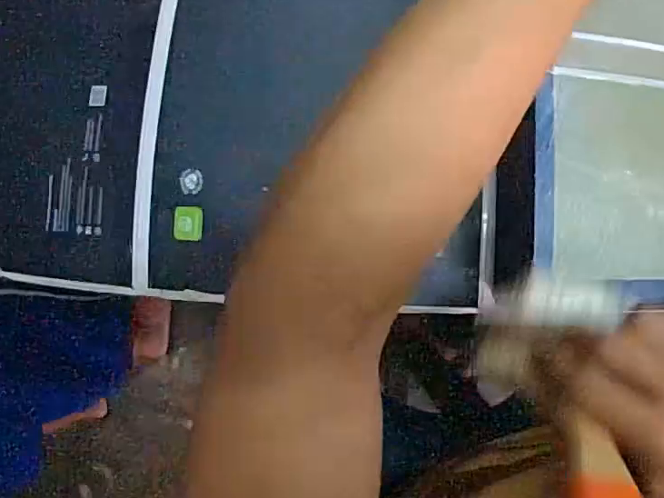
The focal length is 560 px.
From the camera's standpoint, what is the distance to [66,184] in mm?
451

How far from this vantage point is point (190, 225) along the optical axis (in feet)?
1.44

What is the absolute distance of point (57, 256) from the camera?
453 millimetres

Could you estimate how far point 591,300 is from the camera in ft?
0.98
